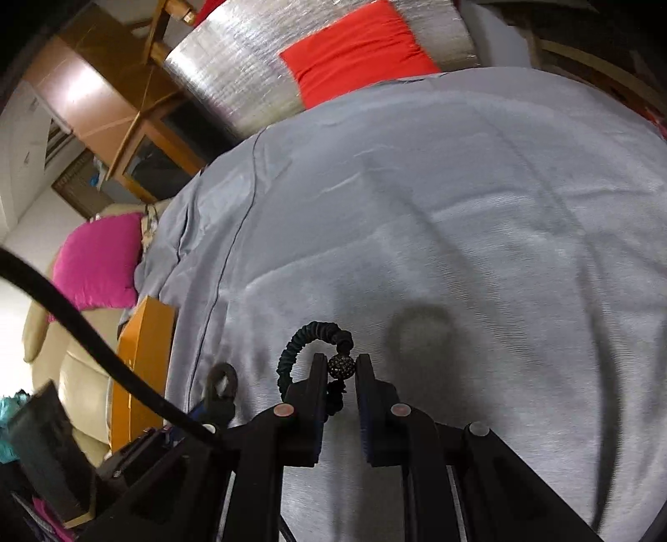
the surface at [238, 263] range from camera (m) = 0.356
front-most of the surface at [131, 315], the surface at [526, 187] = surface at [526, 187]
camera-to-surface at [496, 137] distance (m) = 0.206
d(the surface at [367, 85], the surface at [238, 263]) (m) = 0.552
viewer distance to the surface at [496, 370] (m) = 0.120
